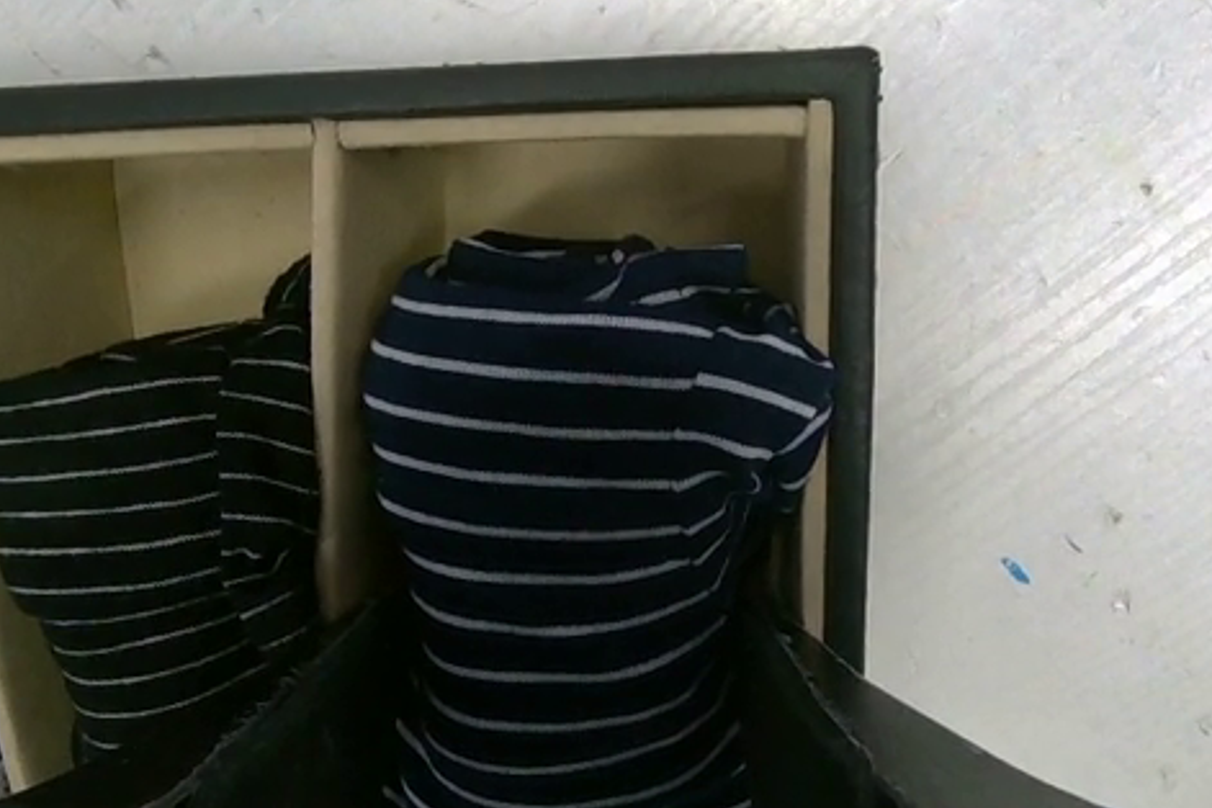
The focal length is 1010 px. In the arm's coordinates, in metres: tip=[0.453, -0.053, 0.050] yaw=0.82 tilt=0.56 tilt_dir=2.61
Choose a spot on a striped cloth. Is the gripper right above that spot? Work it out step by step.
Striped cloth: at (593, 415)
Where the gripper would land: (568, 603)
Gap right in the image ≈ 0.007 m
Gap up in the image ≈ 0.035 m
Image right, in the arm's axes = (cos(yaw), sin(yaw)) = (cos(0.82), sin(0.82)) = (0.682, 0.731)
Image up, in the arm's axes = (-sin(yaw), cos(yaw)) = (-0.731, 0.682)
Move = gap right · image right + gap up · image up = 0.007 · (0.682, 0.731) + 0.035 · (-0.731, 0.682) = (-0.021, 0.029) m
Target = tip + move = (0.453, -0.053) + (-0.021, 0.029) = (0.432, -0.024) m
Distance to move = √((-0.021)² + 0.029²) = 0.036 m
Lined up (within 0.02 m)? 0.036 ≥ 0.02, so no
